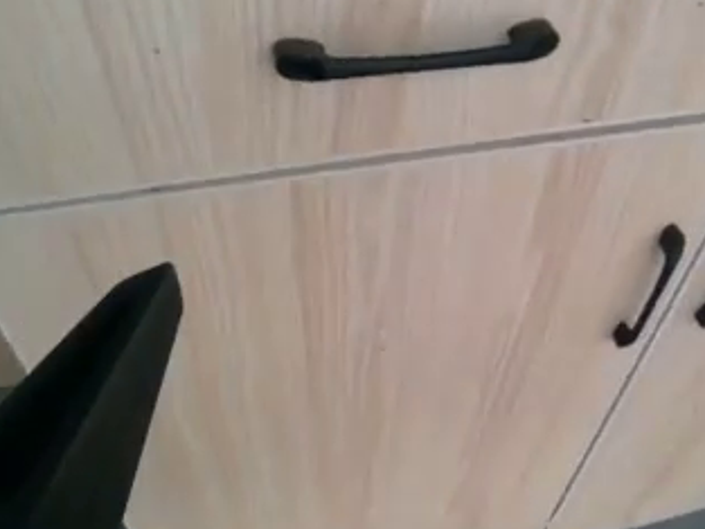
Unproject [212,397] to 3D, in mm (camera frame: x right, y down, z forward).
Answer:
(-86, 84, 469)

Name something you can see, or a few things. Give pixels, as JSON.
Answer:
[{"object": "drawer handle", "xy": [420, 57]}]

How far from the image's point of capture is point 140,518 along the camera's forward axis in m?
0.582

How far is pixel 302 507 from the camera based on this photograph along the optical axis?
65.0 centimetres

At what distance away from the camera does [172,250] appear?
360 millimetres

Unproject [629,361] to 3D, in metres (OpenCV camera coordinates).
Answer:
(0.230, 0.080, 0.591)

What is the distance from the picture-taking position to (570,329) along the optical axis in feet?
1.723

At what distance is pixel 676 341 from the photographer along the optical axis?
0.584m

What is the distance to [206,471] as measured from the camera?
0.549 metres

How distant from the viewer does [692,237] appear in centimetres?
47.2

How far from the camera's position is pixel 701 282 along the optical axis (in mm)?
528
